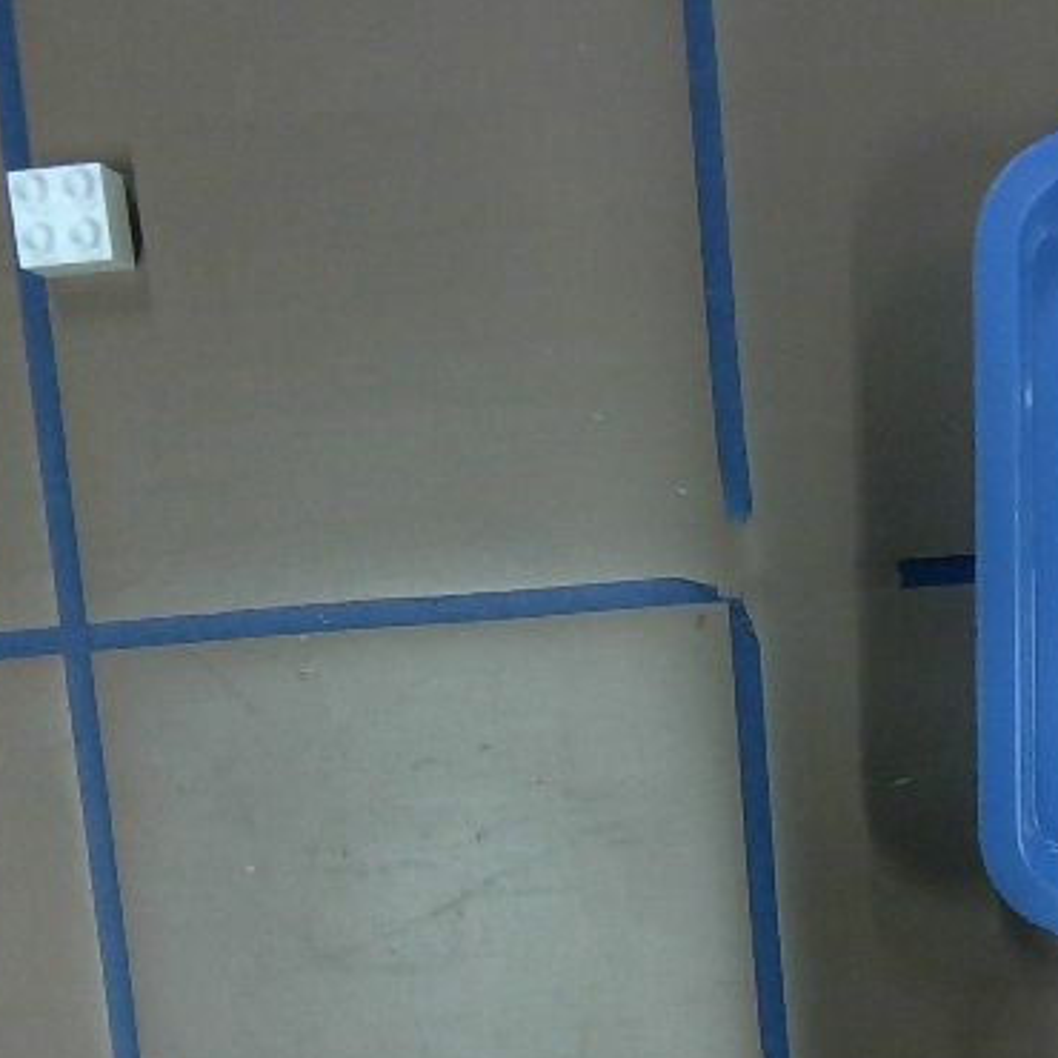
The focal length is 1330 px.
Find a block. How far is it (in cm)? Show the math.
Location: (70, 210)
Opposite edges: (15, 226), (126, 214)
Size in pixels = √((126 - 15)² + (226 - 214)²) = 112 px
Actual size ≈ 3.6 cm
Distance from the camera = focal length × actual size / size in pixels = 1330 × 3.6 / 112 = 42.8 cm
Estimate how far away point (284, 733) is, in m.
0.479
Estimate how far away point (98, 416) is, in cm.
47.0
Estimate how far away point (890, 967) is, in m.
0.484
